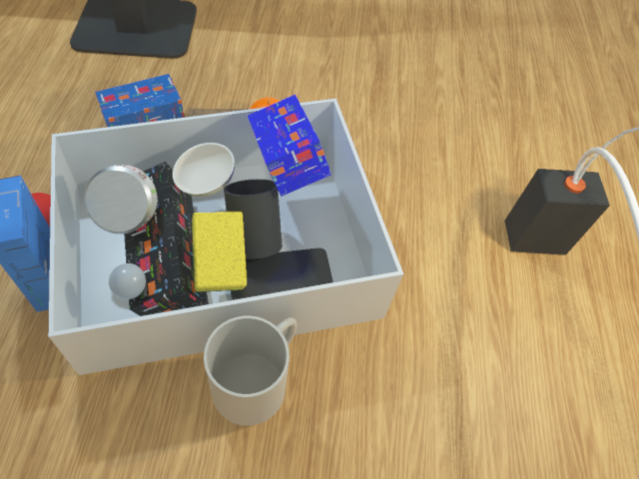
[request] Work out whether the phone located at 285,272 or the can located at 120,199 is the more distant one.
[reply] phone
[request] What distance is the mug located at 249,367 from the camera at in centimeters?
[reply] 69.0
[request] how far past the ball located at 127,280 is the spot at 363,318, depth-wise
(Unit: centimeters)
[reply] 11.5
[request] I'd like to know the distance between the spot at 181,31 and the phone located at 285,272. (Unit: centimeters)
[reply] 56.2
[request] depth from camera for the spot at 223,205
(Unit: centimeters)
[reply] 82.7
